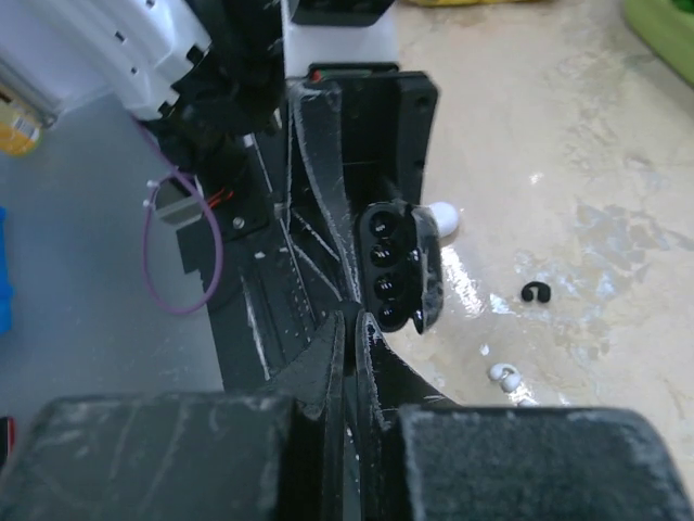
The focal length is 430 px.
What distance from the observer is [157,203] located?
54.2 centimetres

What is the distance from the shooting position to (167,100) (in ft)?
1.286

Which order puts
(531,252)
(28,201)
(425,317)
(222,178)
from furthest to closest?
(28,201) > (222,178) > (531,252) > (425,317)

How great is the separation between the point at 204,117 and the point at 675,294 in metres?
0.443

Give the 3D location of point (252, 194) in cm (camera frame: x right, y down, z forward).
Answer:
(-12.6, -8.8, 52.1)

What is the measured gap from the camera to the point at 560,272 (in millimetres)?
421

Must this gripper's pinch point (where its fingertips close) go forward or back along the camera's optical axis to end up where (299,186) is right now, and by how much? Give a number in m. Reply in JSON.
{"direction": "forward", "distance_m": 0.083}

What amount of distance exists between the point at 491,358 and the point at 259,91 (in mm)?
307

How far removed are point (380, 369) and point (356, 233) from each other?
13.2cm

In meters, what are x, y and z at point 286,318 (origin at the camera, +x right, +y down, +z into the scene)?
(-0.074, 0.055, 0.458)

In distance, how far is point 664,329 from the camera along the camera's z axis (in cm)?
38.2

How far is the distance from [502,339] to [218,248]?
31.5 centimetres

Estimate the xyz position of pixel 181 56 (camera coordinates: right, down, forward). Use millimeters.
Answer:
(-121, -146, 294)

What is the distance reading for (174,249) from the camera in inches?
20.59

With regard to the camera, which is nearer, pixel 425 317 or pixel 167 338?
pixel 425 317

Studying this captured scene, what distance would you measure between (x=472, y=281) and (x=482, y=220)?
0.233 feet

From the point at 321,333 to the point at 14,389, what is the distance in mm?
555

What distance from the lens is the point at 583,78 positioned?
504 millimetres

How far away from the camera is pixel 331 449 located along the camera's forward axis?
0.169ft

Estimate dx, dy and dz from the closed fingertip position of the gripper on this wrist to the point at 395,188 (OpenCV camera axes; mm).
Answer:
(23, -60, 81)

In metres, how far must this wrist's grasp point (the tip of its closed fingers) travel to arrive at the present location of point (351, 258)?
0.070

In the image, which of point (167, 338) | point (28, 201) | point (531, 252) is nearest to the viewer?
point (531, 252)

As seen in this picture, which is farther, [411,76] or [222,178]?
[222,178]

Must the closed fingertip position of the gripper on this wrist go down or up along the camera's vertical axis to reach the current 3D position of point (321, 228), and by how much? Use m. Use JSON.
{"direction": "up", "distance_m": 0.039}

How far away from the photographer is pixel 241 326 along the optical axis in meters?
0.463

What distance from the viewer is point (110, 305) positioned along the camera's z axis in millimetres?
510

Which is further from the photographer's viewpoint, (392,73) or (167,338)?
(167,338)
